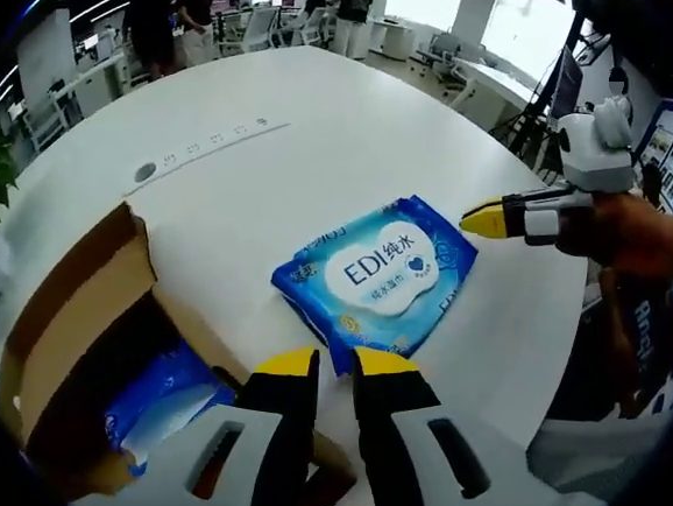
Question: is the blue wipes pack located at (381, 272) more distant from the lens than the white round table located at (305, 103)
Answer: No.

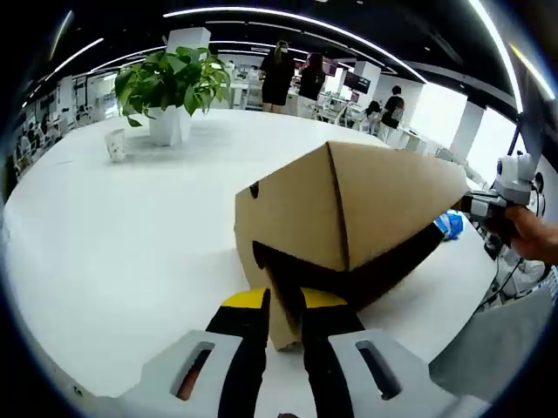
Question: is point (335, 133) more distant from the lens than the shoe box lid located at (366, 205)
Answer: Yes.

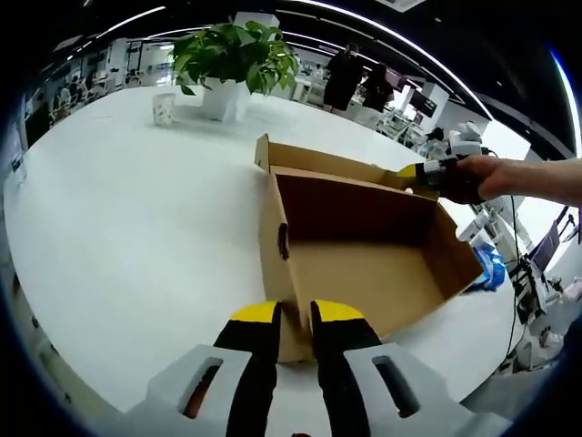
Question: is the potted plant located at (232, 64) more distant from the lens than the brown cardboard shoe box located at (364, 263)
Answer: Yes.

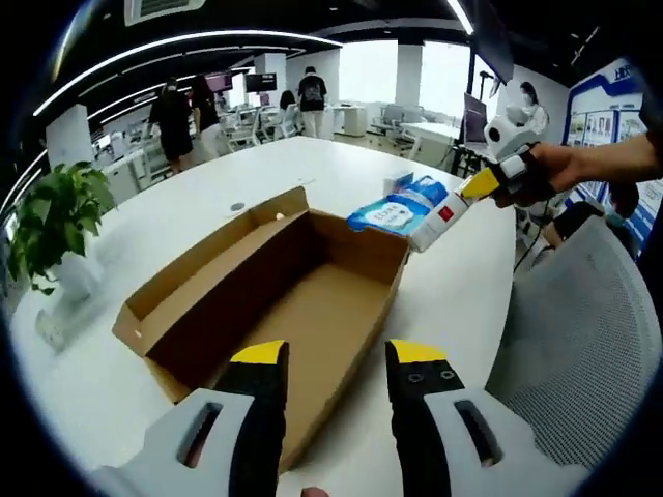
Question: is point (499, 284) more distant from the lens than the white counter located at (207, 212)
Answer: No.

